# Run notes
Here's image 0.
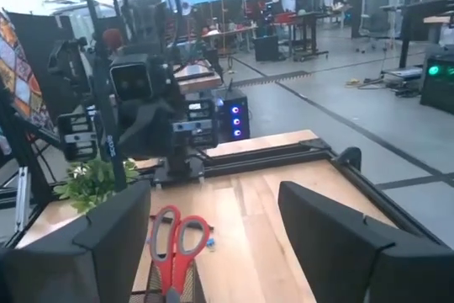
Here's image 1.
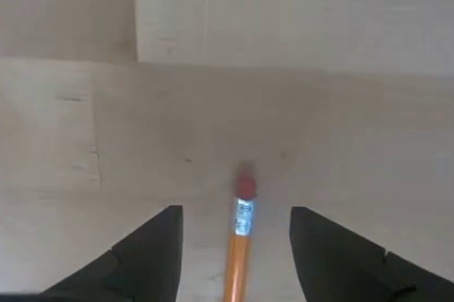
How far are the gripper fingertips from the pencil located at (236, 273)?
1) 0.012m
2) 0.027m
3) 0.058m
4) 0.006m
2

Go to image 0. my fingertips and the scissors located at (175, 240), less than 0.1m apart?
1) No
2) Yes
1

